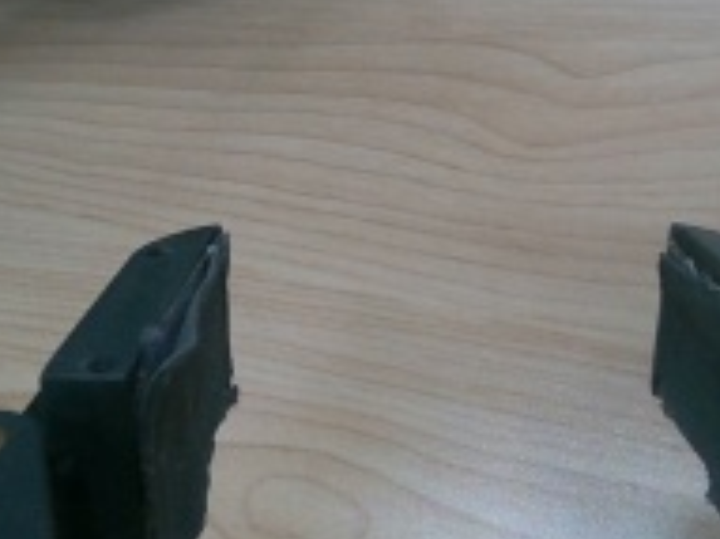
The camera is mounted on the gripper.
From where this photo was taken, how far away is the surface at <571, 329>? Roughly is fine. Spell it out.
fifteen centimetres
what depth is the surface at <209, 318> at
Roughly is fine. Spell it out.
nine centimetres
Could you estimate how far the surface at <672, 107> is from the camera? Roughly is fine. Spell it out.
eighteen centimetres
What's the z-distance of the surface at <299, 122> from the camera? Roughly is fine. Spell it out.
twenty-two centimetres
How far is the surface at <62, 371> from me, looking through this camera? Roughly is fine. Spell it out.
seven centimetres
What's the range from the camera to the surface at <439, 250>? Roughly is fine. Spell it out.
eighteen centimetres
